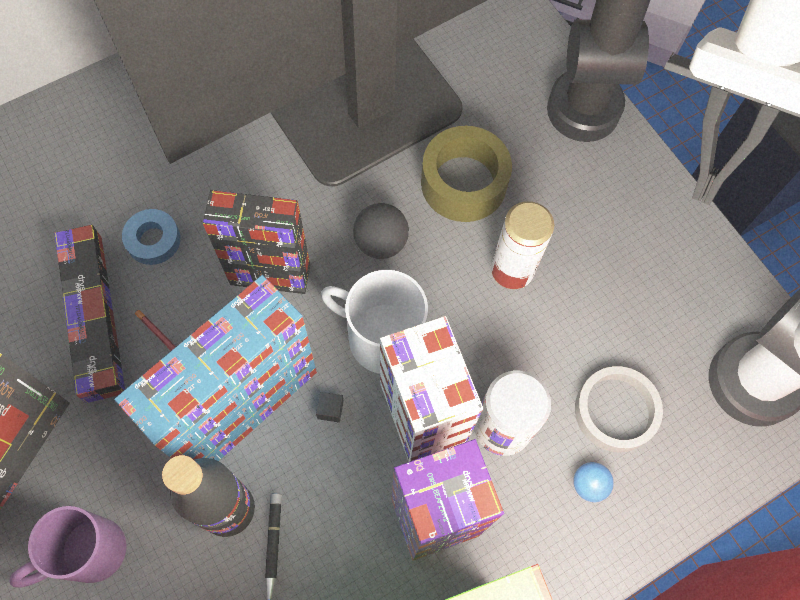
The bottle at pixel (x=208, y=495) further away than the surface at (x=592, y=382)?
No
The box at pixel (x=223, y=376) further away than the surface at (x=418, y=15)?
No
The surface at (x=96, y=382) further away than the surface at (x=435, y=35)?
No
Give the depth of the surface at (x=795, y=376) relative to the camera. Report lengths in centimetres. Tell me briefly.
That's 85.8 centimetres.
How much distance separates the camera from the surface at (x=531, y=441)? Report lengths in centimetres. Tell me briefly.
The camera is 95.5 centimetres from the surface at (x=531, y=441).
